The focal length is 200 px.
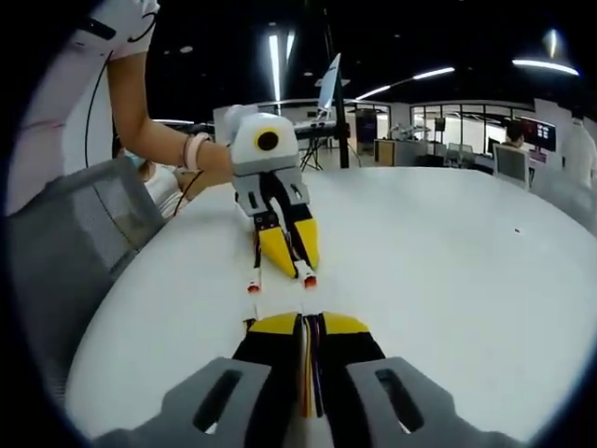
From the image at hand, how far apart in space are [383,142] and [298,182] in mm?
5176

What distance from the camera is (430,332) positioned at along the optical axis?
10.1 centimetres

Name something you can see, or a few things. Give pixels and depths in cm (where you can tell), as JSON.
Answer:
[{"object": "red-tipped connector", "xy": [308, 276], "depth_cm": 16.3}, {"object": "striped cable", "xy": [310, 369]}]

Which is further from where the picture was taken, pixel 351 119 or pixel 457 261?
pixel 351 119

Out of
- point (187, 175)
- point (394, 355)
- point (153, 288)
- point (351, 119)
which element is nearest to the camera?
point (394, 355)

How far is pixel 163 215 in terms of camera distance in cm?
67.5

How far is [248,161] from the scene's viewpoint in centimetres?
20.0

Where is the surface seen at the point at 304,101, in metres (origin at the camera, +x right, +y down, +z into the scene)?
(-0.010, -3.982, 5.254)

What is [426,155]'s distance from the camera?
12.966 feet

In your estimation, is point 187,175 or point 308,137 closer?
point 308,137

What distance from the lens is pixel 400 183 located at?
437 millimetres

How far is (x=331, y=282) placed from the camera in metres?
0.162

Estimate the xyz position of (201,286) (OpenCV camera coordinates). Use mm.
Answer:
(-98, 55, 164)

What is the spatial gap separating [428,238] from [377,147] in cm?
533.8

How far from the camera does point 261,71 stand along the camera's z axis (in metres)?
3.387

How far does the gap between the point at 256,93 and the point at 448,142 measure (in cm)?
559.6

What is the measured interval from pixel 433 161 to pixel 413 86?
247.9 cm

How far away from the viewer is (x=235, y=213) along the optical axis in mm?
329
